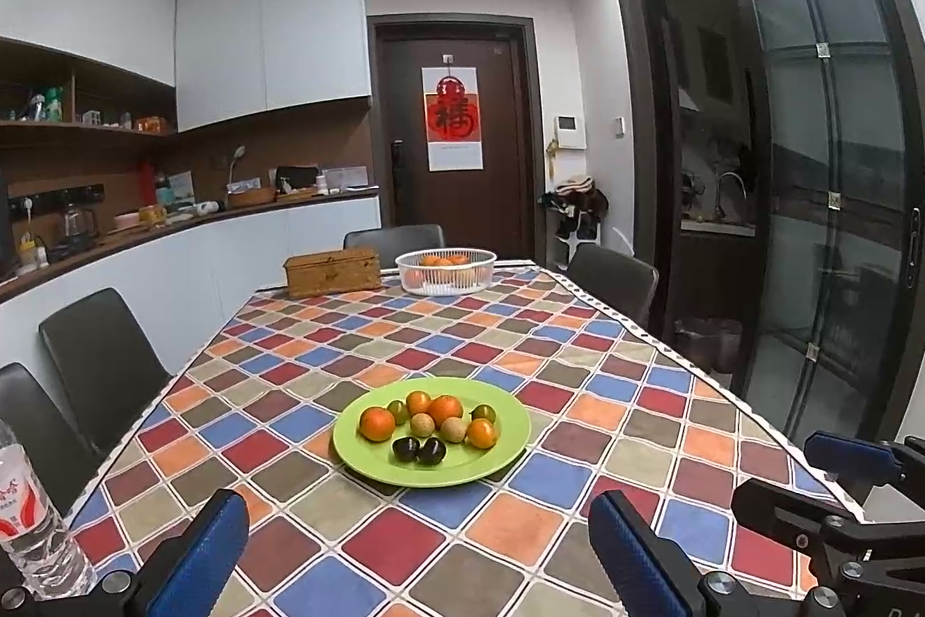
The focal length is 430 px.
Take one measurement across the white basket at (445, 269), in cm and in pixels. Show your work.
Actual size ≈ 23.5 cm
Edges: (398, 271), (493, 271)
Size in pixels = 493 - 398 = 95 px
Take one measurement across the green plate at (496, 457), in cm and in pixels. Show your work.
Actual size ≈ 22.1 cm
Edges: (331, 432), (531, 432)
Size in pixels = 531 - 331 = 200 px
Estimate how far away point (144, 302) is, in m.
1.314
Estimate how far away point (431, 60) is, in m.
2.082
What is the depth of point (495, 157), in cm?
237.2
